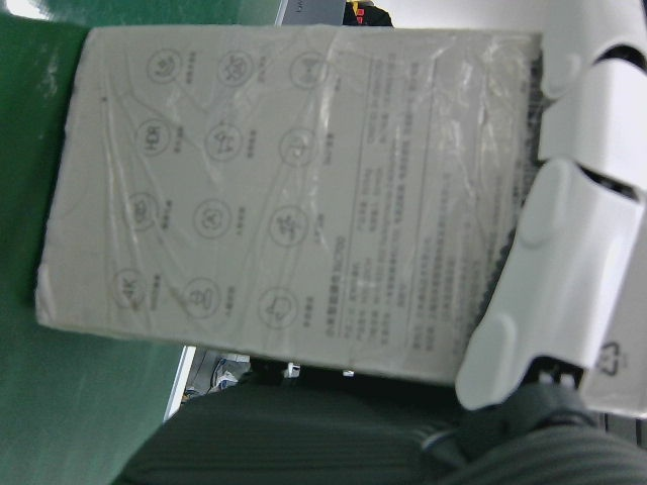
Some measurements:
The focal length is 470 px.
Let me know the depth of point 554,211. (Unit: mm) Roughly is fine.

195 mm.

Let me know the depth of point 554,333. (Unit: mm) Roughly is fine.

187 mm.

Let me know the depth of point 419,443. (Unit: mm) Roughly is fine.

169 mm.

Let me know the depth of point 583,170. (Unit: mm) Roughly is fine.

199 mm.

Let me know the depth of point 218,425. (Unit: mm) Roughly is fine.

166 mm.

